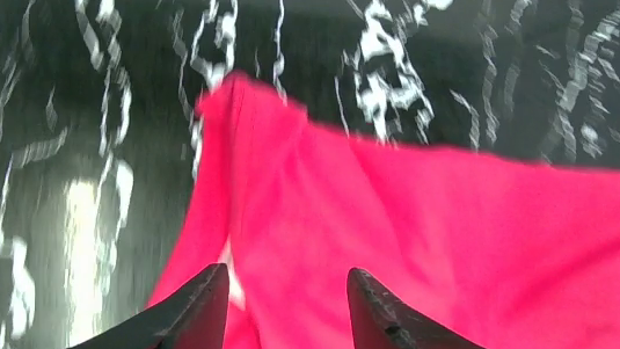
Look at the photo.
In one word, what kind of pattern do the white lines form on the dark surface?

Marbled

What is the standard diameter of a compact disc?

12 centimetres

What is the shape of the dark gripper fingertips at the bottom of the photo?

They are blunt, with rounded corners at their tips.

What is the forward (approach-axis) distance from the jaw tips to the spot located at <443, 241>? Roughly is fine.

10 cm.

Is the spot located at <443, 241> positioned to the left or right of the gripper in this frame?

Right.

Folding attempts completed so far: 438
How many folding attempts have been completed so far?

438 attempts

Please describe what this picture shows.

The picture shows a bright pinkish-red piece of fabric lying on a dark surface with white vein-like markings, with two dark gripper fingers at the bottom edge.

